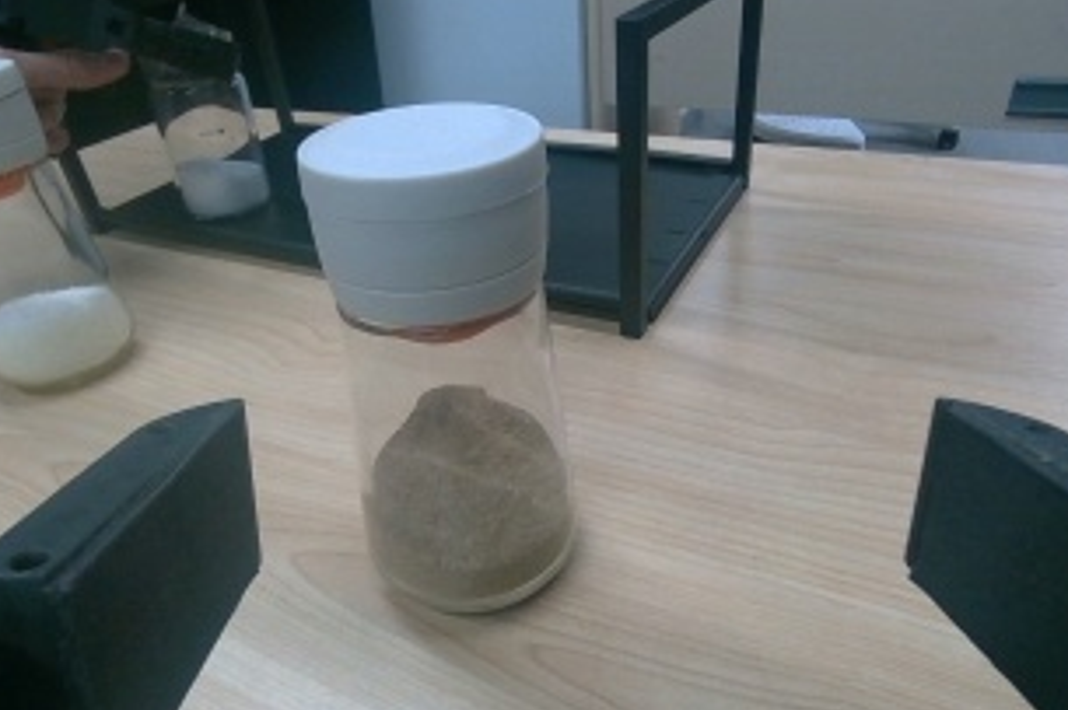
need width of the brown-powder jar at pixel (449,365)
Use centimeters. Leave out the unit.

5.4

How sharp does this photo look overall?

The photo is somewhat soft and grainy, with little fine detail.

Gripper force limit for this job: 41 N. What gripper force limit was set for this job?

41 N

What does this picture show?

It shows a robot or hand-held gripper's view of white-lidded jars and a black rack on a wooden table.

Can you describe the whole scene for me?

A clear jar with a white lid, holding brown powder, stands on a light wood-grain table between two dark gripper jaws. To the left is another jar with white contents, and behind them is a black rack where a further clear container of white material sits near a dark gripper-like device. Part of a hand is visible at the upper left.

